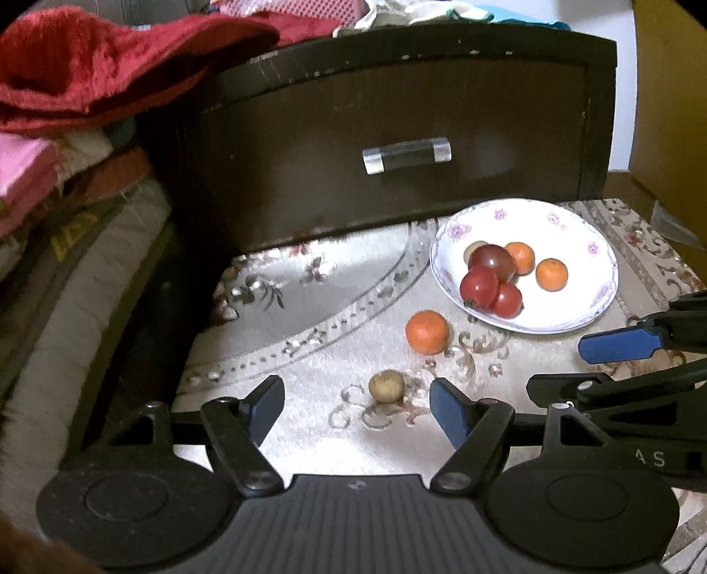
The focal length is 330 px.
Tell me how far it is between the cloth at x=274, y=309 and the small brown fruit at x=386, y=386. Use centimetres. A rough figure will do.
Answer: 16
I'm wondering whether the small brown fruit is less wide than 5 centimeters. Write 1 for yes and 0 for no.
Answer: 1
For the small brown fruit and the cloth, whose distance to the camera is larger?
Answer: cloth
